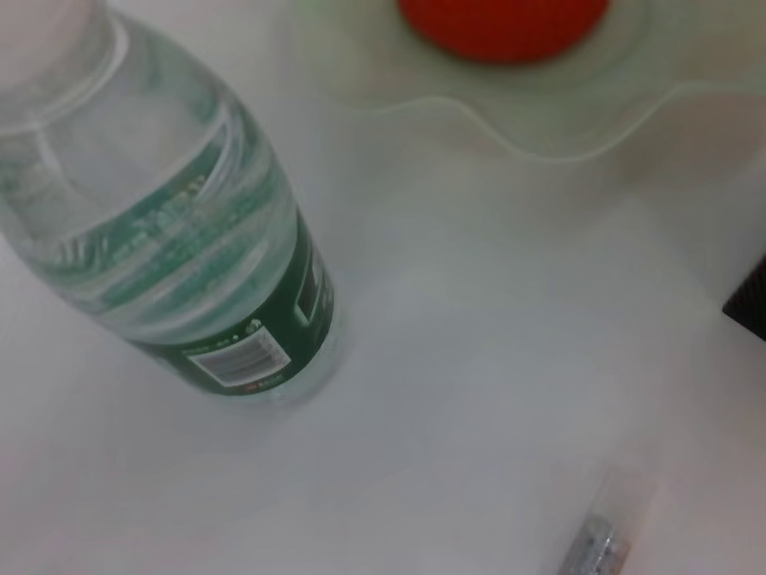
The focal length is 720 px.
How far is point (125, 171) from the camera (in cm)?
14.1
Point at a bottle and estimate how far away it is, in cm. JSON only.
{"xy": [181, 238], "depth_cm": 15.3}
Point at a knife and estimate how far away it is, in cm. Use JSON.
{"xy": [599, 544], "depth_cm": 21.4}
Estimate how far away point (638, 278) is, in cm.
25.5
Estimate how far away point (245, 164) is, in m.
0.159
